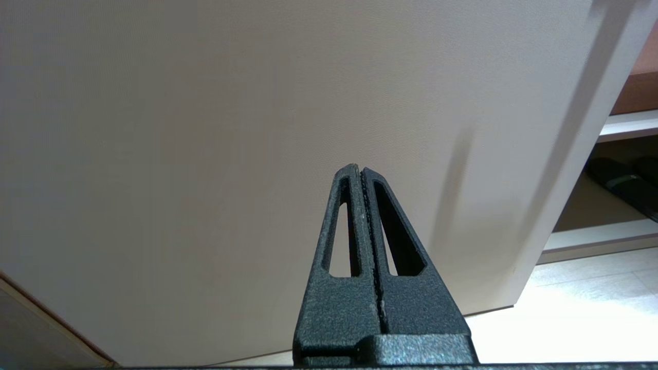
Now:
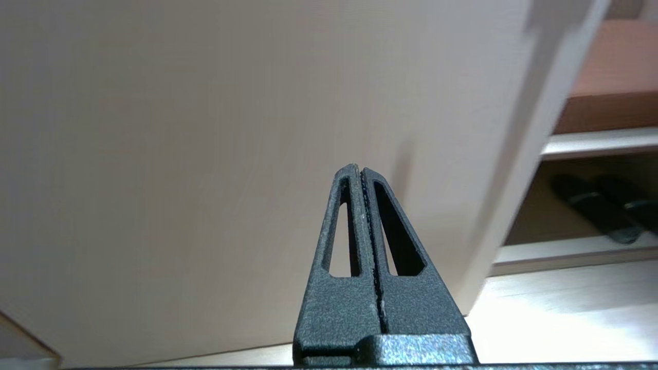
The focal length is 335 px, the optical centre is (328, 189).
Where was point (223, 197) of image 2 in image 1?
[283, 196]
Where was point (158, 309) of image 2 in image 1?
[211, 312]
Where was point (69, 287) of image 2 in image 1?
[128, 293]
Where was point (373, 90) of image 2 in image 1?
[436, 81]
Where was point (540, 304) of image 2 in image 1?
[587, 291]
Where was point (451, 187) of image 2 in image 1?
[506, 175]
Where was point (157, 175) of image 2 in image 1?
[220, 178]
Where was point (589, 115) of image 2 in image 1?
[637, 95]
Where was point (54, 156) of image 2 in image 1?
[123, 164]
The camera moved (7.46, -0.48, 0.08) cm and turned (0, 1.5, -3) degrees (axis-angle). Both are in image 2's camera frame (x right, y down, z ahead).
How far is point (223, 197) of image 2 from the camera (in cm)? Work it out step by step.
Match in image 1: (283, 196)
Lens distortion: small
With the camera's turn undone = (283, 196) rotated by (0, -1.5, 3) degrees = (274, 193)
Parallax in x = 274 - 223 = 51 px
Pixels from centre = 274 - 328 = -54 px
Depth = (focal length · move right - pixels from centre · move ahead) / parallax = (335 · 7.46 - (-54) · 0.08) / 51 = (2499.1 - (-4.32)) / 51 = 2503.42 / 51 = 49.1 cm
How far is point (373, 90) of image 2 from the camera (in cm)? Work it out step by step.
Match in image 1: (436, 81)
Lens distortion: small
With the camera's turn undone = (436, 81) rotated by (0, -1.5, 3) degrees = (432, 87)
Parallax in x = 432 - 373 = 59 px
Pixels from centre = 432 - 328 = 104 px
Depth = (focal length · move right - pixels from centre · move ahead) / parallax = (335 · 7.46 - 104 · 0.08) / 59 = (2499.1 - 8.32) / 59 = 2490.78 / 59 = 42.2 cm
